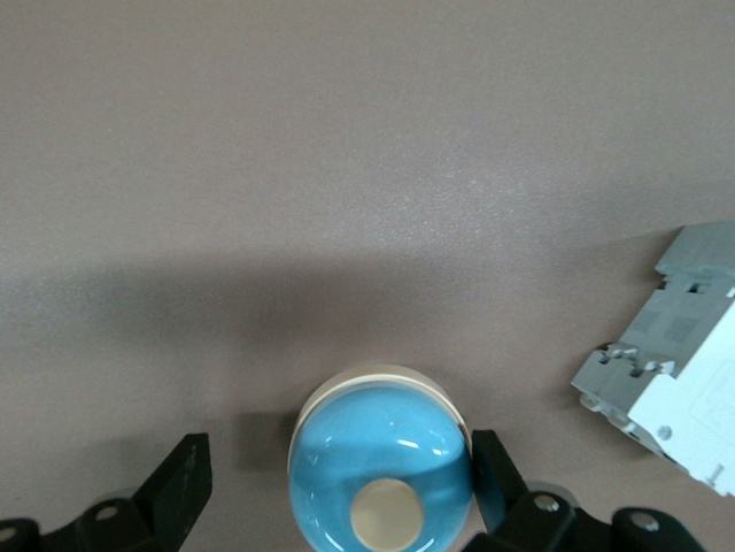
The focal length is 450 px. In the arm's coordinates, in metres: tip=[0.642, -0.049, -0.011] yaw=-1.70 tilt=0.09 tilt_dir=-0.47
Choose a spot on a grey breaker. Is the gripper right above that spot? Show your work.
Grey breaker: at (678, 380)
Spot straight below the gripper: (340, 439)
Error right in the picture ≈ 0.098 m
Error up in the picture ≈ 0.030 m
Picture right, in the arm's axes = (cos(yaw), sin(yaw)) = (cos(-1.70), sin(-1.70)) = (-0.129, -0.992)
Picture up, in the arm's axes = (-sin(yaw), cos(yaw)) = (0.992, -0.129)
Move = error right × picture right + error up × picture up = 0.098 × (-0.129, -0.992) + 0.030 × (0.992, -0.129) = (0.017, -0.101) m
Target = tip + move = (0.642, -0.049) + (0.017, -0.101) = (0.659, -0.150) m
Distance to move = √(0.017² + (-0.101)²) = 0.102 m
Lined up (within 0.02 m)? 0.102 ≥ 0.02, so no
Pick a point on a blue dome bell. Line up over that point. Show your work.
Blue dome bell: at (379, 477)
Spot straight below the gripper: (340, 439)
Error right in the picture ≈ 0.012 m
Error up in the picture ≈ 0.005 m (as if seen from straight overhead; perspective puts the point's pixel below the landing spot)
Picture right, in the arm's axes = (cos(yaw), sin(yaw)) = (cos(-1.70), sin(-1.70)) = (-0.129, -0.992)
Picture up, in the arm's axes = (-sin(yaw), cos(yaw)) = (0.992, -0.129)
Move = error right × picture right + error up × picture up = 0.012 × (-0.129, -0.992) + 0.005 × (0.992, -0.129) = (0.003, -0.013) m
Target = tip + move = (0.642, -0.049) + (0.003, -0.013) = (0.645, -0.062) m
Distance to move = √(0.003² + (-0.013)²) = 0.013 m
Lined up before the move (within 0.02 m)? 0.013 < 0.02, so yes
